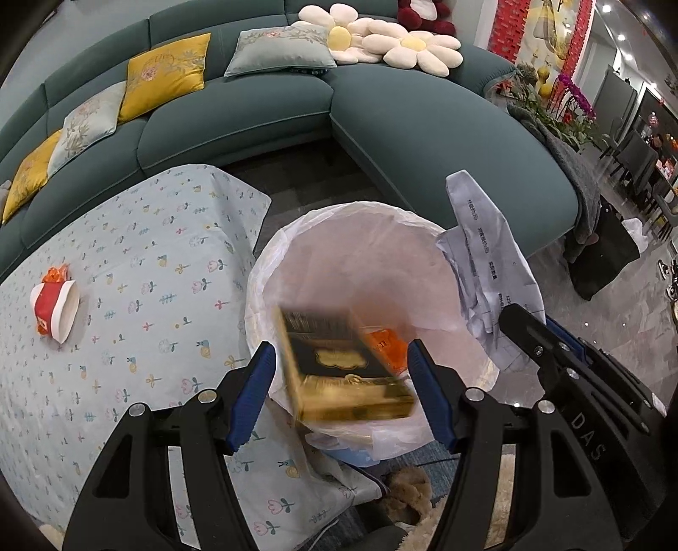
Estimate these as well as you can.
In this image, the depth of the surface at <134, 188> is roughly 35.5 centimetres.
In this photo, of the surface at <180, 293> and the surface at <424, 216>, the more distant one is the surface at <424, 216>.
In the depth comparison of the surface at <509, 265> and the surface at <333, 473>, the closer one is the surface at <509, 265>.
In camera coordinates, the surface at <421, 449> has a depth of 53.2 centimetres.
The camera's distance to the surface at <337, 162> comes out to 109.4 centimetres.
